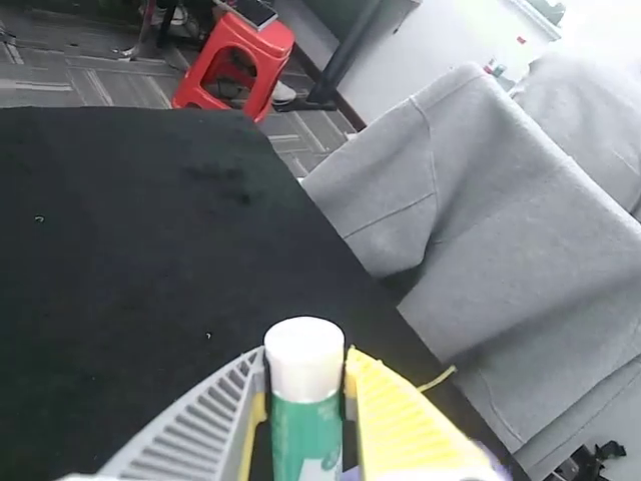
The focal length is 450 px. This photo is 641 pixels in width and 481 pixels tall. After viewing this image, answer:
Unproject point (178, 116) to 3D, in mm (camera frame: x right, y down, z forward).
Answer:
(-161, -146, 560)

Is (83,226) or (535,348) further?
(535,348)

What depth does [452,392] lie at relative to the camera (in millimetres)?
556

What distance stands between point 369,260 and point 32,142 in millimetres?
492

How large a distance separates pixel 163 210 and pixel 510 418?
1.907 ft

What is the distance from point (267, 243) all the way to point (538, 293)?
38.4 centimetres

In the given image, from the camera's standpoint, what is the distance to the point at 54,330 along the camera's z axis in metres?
0.351

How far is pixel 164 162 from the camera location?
506 millimetres

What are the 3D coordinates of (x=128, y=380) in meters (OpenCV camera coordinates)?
(-0.144, 0.115, 0.363)

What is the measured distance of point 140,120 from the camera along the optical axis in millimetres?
522

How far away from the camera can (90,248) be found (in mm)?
403

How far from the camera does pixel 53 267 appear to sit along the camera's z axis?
0.376m

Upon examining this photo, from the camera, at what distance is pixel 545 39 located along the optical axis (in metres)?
1.658

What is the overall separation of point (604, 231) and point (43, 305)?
608 millimetres

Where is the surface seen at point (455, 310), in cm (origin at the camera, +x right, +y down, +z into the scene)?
(22.0, 11.3, 69.2)

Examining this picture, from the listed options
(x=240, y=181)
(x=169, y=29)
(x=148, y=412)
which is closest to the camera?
(x=148, y=412)

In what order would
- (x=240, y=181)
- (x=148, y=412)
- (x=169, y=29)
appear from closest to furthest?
(x=148, y=412)
(x=240, y=181)
(x=169, y=29)

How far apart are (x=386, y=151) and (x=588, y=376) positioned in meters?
0.417

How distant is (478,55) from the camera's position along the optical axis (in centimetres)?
180.3

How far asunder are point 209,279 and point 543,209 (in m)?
0.433

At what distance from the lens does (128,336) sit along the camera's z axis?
0.379 meters

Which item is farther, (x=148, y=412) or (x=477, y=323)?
(x=477, y=323)

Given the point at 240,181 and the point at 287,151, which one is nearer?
the point at 240,181
